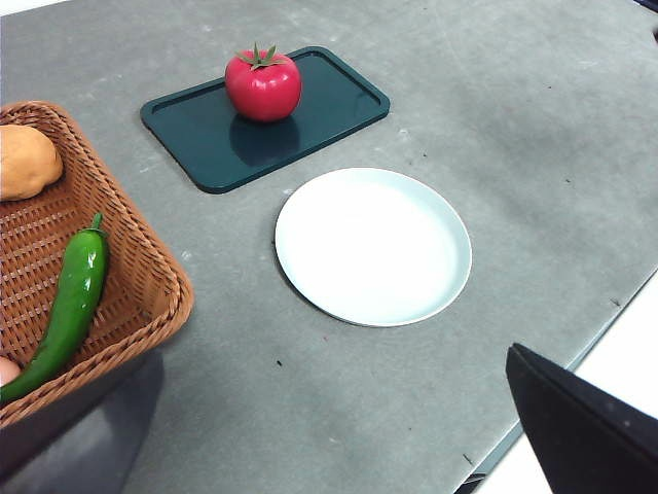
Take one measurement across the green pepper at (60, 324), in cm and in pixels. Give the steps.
Actual span ≈ 13.9 cm
Edge pixels: (28, 394), (104, 232)
Apparent span = √((104 - 28)² + (394 - 232)²) = 179 px
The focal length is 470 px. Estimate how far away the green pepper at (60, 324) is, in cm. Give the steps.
Depth = focal length · actual span / apparent span = 470 · 13.9 / 179 = 36.5 cm
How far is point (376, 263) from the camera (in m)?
0.442
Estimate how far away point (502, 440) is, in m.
0.360
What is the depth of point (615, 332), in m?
0.428
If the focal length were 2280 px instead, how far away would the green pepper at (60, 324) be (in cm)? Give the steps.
Depth = focal length · actual span / apparent span = 2280 · 13.9 / 179 = 177.1 cm
